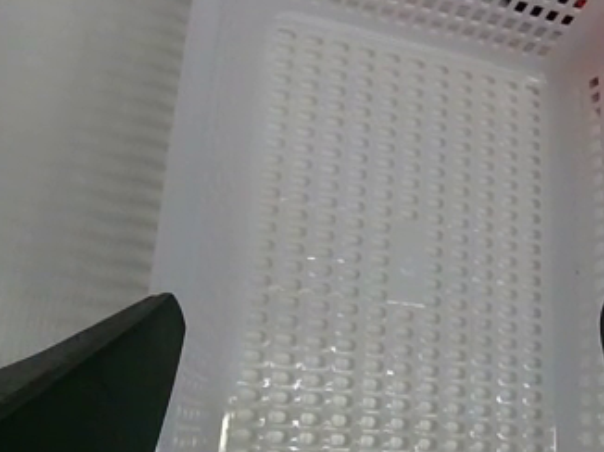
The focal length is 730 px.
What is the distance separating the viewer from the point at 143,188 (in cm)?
38.0

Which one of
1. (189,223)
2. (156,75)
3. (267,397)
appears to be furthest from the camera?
(156,75)

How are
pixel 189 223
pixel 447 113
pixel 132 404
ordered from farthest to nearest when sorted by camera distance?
pixel 447 113, pixel 189 223, pixel 132 404

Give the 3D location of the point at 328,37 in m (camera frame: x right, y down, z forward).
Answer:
(0.016, -0.108, 0.421)

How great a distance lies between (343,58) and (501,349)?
0.619ft

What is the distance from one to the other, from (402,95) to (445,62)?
38mm

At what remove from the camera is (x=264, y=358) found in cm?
36.8

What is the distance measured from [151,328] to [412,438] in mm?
268

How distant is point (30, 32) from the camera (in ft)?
1.274

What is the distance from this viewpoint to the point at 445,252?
1.328 feet

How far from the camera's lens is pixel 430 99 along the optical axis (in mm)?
427

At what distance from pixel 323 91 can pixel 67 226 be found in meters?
0.153

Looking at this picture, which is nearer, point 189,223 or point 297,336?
point 189,223

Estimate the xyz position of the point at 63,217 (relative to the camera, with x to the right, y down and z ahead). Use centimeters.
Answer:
(-11.3, -0.4, 36.8)

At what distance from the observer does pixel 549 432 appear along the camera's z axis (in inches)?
15.48

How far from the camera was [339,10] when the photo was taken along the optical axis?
0.414 metres

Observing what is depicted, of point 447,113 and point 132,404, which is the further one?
point 447,113

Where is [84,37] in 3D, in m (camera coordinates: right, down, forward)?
(-0.112, -0.098, 0.393)

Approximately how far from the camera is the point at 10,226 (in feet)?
1.186

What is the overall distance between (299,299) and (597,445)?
0.583 ft

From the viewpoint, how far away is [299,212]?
0.393m

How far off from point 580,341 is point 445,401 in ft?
0.283

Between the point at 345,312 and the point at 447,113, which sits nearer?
the point at 345,312
